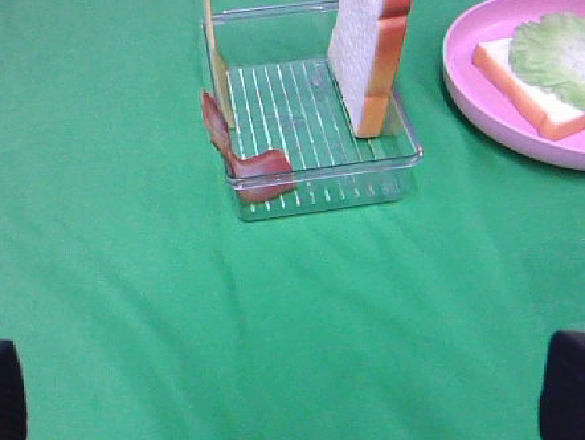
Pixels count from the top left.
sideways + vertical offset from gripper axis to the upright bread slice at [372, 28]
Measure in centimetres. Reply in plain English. Needs 6.6 cm to the right and 2.9 cm up to point at the upright bread slice at [372, 28].
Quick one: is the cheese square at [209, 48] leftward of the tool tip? yes
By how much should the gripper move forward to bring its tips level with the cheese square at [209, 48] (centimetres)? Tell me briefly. 40.4 cm.
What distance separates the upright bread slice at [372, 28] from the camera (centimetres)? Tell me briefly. Estimated at 45.1 cm.
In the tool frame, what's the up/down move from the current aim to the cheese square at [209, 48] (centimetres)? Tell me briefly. 1.1 cm up in the tool frame.
